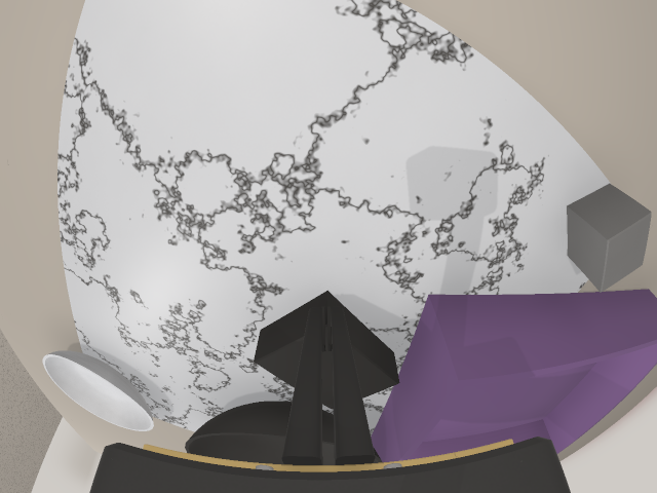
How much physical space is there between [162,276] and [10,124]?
0.144 m

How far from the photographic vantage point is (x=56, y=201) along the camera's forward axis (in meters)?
0.131

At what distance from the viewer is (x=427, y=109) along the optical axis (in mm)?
110

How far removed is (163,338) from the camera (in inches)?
7.32

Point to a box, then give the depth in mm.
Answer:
[288,342], 147 mm

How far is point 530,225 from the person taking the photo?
0.138 m

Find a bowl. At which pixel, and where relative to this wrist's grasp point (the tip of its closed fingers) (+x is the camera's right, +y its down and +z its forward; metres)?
[99, 390], offset (-0.243, 0.124, 0.093)

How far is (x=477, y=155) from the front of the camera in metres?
0.120

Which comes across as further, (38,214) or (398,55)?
(38,214)

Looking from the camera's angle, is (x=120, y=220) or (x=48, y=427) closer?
(x=120, y=220)

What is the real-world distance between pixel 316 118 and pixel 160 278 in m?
0.123

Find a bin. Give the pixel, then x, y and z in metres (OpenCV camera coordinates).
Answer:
[514,350], at (0.092, 0.052, 0.126)

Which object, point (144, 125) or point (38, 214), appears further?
point (38, 214)

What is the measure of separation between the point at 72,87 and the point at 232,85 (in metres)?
0.087

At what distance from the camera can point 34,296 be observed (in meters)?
0.176

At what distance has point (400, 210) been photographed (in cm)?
13.5

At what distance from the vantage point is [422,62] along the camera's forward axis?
3.93 inches

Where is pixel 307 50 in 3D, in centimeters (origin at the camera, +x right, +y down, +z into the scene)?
(-0.8, -7.3, 9.9)

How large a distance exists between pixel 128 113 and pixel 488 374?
7.81 inches

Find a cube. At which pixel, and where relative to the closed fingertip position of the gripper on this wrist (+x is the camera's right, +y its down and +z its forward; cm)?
(607,235), offset (13.2, -3.5, -4.1)

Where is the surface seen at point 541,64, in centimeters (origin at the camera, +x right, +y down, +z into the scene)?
(9.5, -8.2, 9.6)
